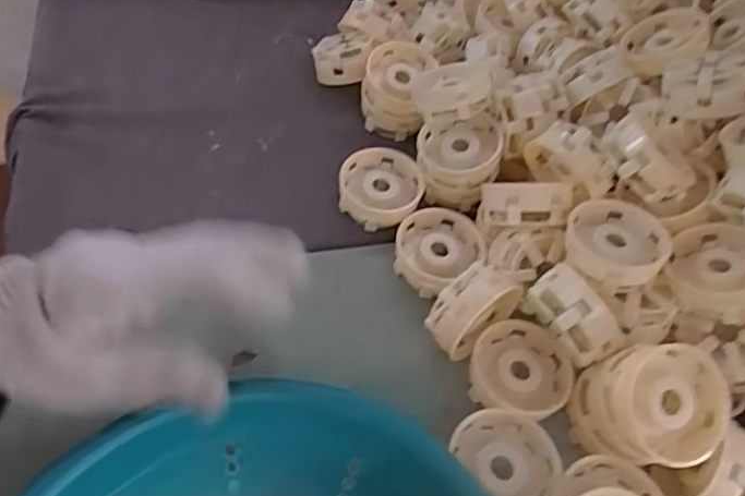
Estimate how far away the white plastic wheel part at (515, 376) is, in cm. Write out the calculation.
Edges: (468, 370), (574, 370)
True size ≈ 7.2 cm
Size in the image = 574 − 468 = 106 px
Focal length ≈ 640 px
Distance from the camera = focal length × true size / size in the image = 640 × 7.2 / 106 = 43.5 cm
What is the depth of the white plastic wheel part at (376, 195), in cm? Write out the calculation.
Edges: (338, 189), (424, 189)
True size ≈ 7.1 cm
Size in the image = 424 − 338 = 86 px
Distance from the camera = focal length × true size / size in the image = 640 × 7.1 / 86 = 52.8 cm
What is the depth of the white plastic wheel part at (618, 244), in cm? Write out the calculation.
Edges: (564, 244), (671, 244)
True size ≈ 7.4 cm
Size in the image = 671 − 564 = 107 px
Distance from the camera = focal length × true size / size in the image = 640 × 7.4 / 107 = 44.3 cm
